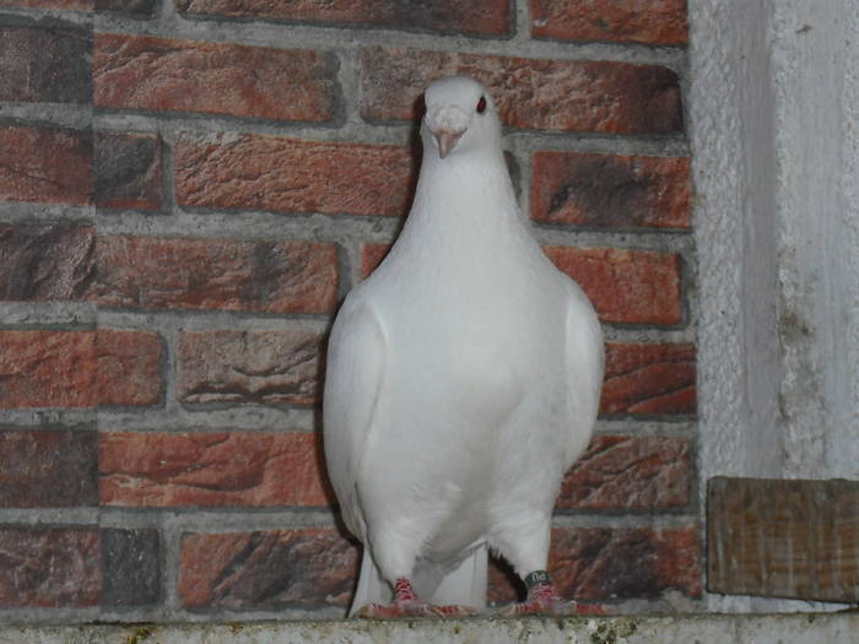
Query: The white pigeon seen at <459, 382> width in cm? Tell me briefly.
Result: Something like 14.9 cm.
